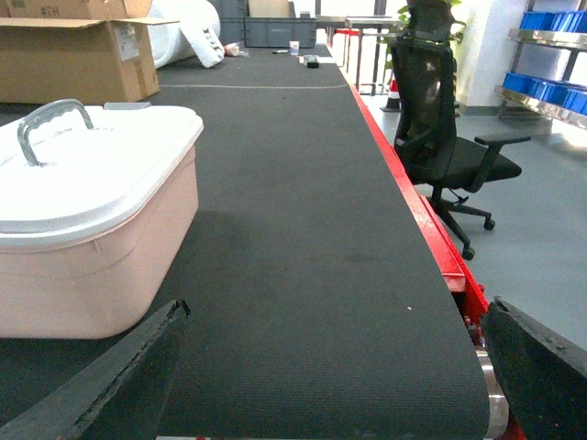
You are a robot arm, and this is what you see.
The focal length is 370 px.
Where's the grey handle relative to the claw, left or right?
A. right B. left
B
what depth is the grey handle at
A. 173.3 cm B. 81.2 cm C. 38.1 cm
C
